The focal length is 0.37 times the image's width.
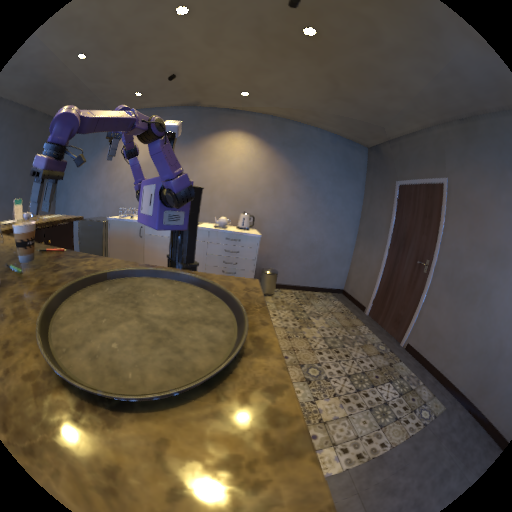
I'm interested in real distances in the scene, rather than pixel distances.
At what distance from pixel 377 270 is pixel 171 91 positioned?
13.024 ft

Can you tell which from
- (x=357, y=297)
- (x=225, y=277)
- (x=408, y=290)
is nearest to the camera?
(x=225, y=277)

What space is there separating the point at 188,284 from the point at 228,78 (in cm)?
246.5

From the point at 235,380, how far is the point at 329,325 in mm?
2271

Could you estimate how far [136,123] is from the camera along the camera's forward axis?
39.6 centimetres

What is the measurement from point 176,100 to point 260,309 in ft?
10.575

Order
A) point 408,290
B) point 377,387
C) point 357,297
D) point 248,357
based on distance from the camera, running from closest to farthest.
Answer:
point 248,357, point 377,387, point 408,290, point 357,297

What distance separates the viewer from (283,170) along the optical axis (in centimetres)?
266.9

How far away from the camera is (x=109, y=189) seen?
2.405m

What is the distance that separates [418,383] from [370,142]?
3486 millimetres

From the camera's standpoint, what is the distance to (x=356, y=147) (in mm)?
2659

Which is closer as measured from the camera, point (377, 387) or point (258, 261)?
point (377, 387)

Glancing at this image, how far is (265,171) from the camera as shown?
264.8 cm

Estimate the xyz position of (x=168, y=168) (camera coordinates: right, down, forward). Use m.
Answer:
(-0.315, -0.315, 0.585)

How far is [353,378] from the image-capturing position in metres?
1.242

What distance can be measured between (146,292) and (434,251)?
8.105 feet

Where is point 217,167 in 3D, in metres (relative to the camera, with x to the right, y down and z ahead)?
(-0.569, -1.308, 2.562)

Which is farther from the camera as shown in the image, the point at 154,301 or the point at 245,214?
the point at 245,214

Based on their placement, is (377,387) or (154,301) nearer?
(154,301)

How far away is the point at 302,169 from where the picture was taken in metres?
2.689

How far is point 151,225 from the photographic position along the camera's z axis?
0.776 meters

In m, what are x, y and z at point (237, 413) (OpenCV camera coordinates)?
(-0.018, 0.152, 0.139)

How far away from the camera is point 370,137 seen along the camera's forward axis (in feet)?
7.455
